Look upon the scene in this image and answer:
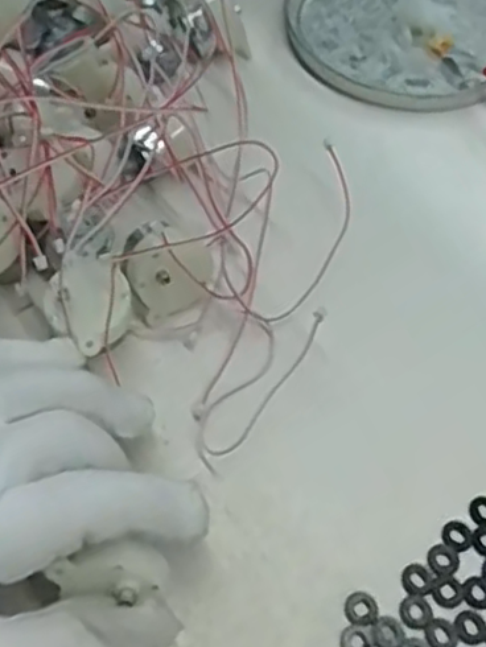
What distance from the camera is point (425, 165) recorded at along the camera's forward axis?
38.4cm

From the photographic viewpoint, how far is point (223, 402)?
12.56 inches

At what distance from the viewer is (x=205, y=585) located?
283mm

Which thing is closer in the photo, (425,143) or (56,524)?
(56,524)

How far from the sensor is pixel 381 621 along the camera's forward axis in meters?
0.278

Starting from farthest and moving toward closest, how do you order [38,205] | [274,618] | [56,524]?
[38,205], [274,618], [56,524]

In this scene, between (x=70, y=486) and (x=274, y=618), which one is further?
(x=274, y=618)

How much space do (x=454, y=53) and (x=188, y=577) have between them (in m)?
0.292

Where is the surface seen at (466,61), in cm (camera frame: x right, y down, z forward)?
(11.3, -13.3, 41.8)

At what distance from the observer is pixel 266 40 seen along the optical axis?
1.402ft

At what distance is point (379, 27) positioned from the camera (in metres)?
0.439

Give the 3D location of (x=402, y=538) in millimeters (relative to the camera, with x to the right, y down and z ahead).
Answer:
(54, 73, 293)

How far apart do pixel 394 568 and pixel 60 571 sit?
4.32 inches

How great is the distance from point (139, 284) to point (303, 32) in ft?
0.640

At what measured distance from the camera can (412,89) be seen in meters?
0.416

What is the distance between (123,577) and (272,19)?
303 mm

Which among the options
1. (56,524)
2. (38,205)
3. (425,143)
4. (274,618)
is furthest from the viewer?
(425,143)

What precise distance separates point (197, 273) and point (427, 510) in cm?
12.3

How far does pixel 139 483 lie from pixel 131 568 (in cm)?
2.4

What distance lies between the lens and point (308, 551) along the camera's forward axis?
29.2 cm

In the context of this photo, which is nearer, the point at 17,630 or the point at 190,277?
the point at 17,630

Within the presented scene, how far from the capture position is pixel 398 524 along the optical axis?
0.296 m

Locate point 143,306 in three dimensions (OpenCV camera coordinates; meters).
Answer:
(-0.039, -0.007, 0.331)
